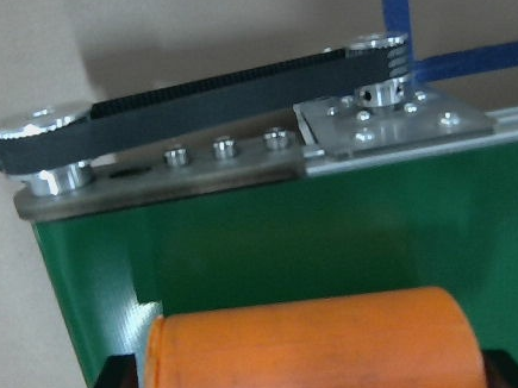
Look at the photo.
fingertips to the orange cylinder at (376, 371): 3.2 centimeters
